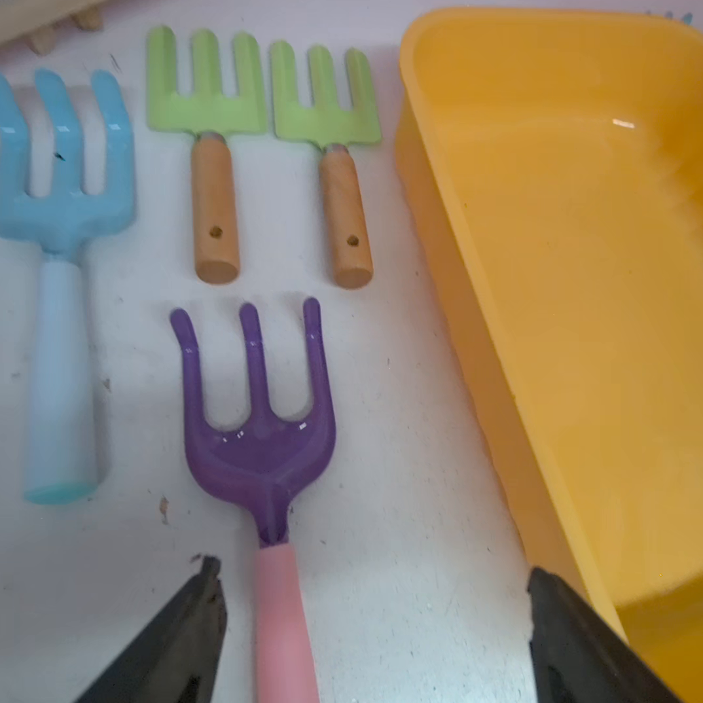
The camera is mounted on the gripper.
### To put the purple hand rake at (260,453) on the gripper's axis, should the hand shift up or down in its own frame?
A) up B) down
B

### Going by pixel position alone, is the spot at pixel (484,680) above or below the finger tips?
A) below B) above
A

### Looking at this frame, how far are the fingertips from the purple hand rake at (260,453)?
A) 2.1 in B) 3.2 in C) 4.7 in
C

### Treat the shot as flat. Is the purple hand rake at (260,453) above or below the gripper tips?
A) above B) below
A

